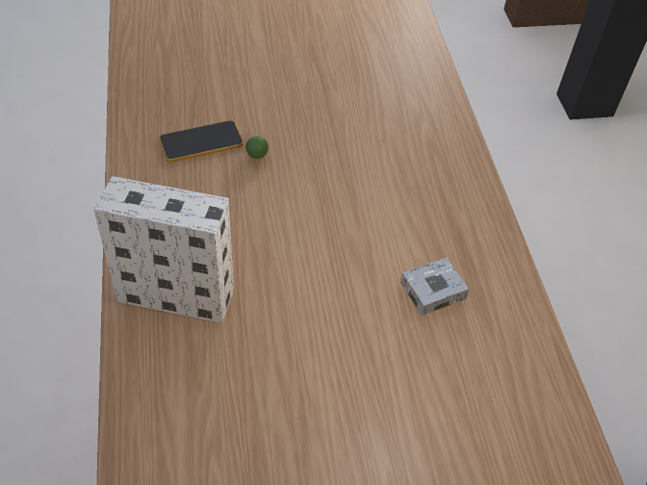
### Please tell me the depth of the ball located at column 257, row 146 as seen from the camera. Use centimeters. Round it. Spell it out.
one hundred forty-five centimetres

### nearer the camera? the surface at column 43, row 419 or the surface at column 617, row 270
the surface at column 43, row 419

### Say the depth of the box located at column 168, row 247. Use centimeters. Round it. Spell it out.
one hundred thirteen centimetres

